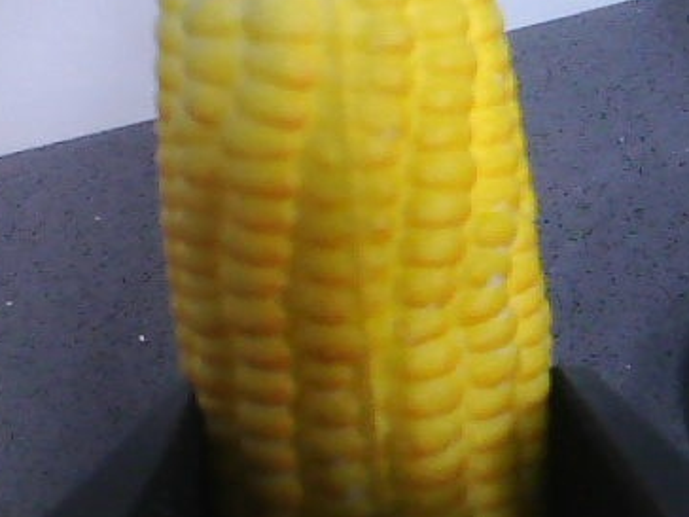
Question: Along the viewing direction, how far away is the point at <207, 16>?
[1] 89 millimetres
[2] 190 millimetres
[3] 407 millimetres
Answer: [1] 89 millimetres

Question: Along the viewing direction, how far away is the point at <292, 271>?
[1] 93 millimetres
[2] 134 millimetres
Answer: [1] 93 millimetres

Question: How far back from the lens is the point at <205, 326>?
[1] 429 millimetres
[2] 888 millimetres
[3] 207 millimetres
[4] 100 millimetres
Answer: [4] 100 millimetres

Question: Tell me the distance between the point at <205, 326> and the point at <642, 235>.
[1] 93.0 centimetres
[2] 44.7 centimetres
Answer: [2] 44.7 centimetres

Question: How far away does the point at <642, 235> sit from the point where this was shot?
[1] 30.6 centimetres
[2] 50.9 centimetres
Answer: [2] 50.9 centimetres

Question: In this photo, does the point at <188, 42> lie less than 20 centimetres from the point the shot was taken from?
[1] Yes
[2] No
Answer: [1] Yes

